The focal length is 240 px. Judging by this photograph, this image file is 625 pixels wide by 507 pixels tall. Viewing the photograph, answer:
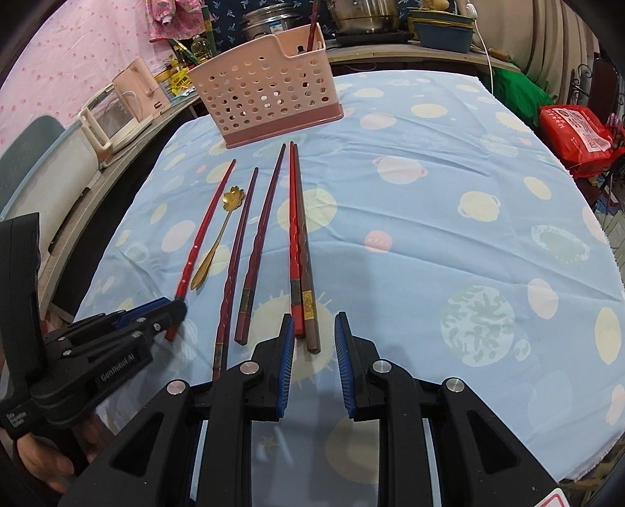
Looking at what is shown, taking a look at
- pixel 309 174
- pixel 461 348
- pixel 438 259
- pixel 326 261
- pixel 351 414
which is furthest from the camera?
pixel 309 174

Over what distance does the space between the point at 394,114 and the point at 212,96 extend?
0.251 metres

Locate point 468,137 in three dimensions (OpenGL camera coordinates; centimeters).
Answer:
(17.7, 14.4, -20.9)

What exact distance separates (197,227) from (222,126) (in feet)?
0.588

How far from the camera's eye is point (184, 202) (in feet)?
0.917

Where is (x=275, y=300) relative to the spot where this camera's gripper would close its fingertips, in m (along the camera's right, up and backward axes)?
(-0.028, 0.010, -0.036)

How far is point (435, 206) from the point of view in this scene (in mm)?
172

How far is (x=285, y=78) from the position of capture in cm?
24.1

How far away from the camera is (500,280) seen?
0.413 feet

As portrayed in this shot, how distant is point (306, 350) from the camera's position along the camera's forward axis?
0.460ft

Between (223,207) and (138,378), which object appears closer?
(138,378)

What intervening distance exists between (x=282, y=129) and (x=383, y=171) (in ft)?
0.588

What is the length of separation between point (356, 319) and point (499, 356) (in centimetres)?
9.4

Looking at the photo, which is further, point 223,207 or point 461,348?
point 223,207

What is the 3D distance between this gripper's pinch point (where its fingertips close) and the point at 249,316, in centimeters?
5.7

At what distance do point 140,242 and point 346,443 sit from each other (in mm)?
324

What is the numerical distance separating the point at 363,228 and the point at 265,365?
12.7 centimetres

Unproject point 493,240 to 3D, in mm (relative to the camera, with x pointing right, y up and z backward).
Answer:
(132, 16, -142)

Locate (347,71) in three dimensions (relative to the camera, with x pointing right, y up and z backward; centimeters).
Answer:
(10.4, 60.2, -58.2)

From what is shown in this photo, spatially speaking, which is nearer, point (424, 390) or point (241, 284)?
point (424, 390)

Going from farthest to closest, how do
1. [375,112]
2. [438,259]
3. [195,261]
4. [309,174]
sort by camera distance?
1. [375,112]
2. [309,174]
3. [195,261]
4. [438,259]

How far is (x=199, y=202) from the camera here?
266mm

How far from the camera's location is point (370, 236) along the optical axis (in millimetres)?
172

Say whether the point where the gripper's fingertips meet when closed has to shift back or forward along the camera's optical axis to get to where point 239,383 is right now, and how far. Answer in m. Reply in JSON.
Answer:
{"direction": "back", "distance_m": 0.061}

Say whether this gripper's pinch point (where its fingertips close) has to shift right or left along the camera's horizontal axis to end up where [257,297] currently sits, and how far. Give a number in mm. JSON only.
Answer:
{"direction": "left", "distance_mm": 42}

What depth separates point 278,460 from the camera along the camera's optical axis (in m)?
0.105

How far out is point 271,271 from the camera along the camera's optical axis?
0.180 meters
